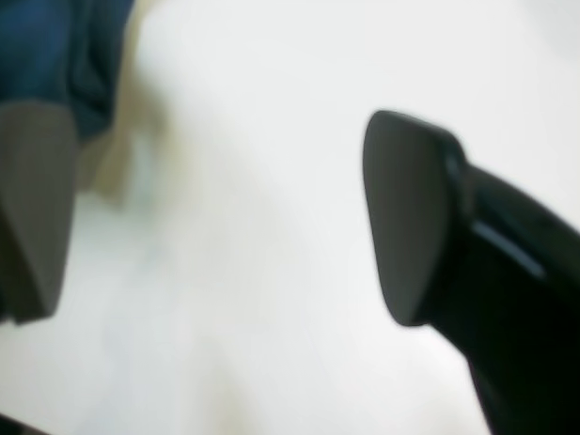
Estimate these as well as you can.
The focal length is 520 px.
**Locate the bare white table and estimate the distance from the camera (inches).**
368,30, 8 inches

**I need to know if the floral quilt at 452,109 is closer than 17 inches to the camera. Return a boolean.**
no floral quilt in view

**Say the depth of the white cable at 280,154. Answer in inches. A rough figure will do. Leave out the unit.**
not found

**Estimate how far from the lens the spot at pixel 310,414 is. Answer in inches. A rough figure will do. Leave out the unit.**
8

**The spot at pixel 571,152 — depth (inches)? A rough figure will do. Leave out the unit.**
9

